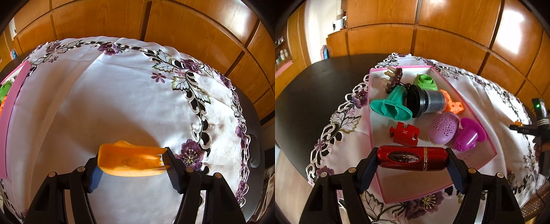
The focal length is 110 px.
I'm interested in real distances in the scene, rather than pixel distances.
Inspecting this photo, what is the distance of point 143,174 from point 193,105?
5.77 inches

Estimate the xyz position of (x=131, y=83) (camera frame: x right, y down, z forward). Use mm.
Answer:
(-10, -47, 173)

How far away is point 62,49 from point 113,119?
283 millimetres

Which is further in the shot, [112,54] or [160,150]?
[112,54]

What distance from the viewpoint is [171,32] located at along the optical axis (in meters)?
0.270

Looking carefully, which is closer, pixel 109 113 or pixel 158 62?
pixel 109 113

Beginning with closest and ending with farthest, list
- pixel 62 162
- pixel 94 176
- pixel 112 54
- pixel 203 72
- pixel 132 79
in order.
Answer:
pixel 94 176 < pixel 62 162 < pixel 132 79 < pixel 112 54 < pixel 203 72

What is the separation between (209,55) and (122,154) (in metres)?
0.440

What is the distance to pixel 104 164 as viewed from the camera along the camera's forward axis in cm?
7.7

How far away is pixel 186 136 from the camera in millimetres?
142

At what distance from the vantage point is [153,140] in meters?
0.132

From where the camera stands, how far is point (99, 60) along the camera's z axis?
19.2cm

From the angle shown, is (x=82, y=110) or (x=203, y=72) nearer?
(x=82, y=110)

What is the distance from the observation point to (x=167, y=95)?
173mm

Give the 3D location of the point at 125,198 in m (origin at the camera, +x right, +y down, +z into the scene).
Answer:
(-0.013, 0.097, 0.089)

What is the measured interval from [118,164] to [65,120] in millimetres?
101

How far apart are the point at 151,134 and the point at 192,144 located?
0.065m

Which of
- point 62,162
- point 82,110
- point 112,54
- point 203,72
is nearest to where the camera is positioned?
point 62,162

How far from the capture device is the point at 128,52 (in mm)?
220

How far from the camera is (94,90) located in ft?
0.509

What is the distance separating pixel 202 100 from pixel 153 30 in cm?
27.6

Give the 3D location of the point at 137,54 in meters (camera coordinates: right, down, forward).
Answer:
(0.000, -0.133, 0.220)

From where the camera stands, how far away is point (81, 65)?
0.589ft
